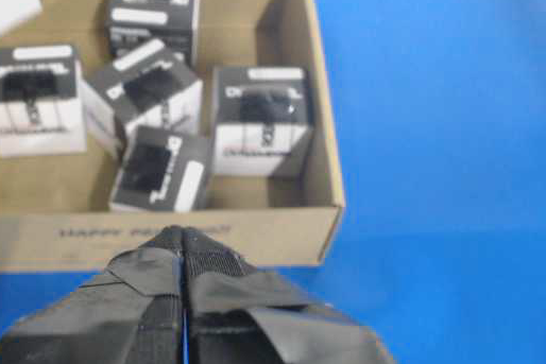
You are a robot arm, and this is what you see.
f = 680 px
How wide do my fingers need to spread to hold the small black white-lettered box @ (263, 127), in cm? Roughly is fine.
6
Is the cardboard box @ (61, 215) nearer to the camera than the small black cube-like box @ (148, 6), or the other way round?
cardboard box
